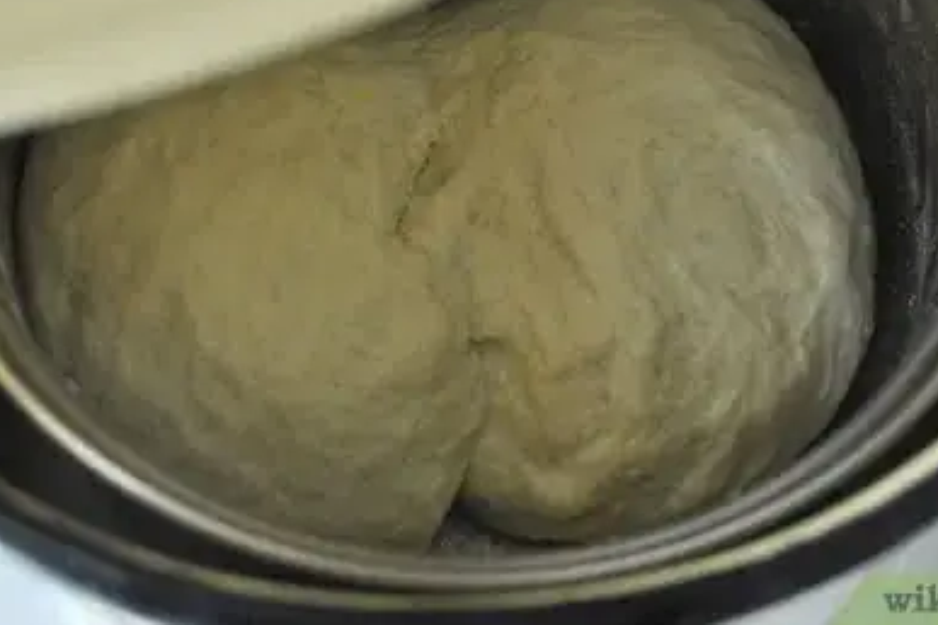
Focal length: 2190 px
[request] How much does the bread dough at (x=473, y=265) measure along its longest side? Roughly is fine.
[reply] Looks like 165 millimeters.
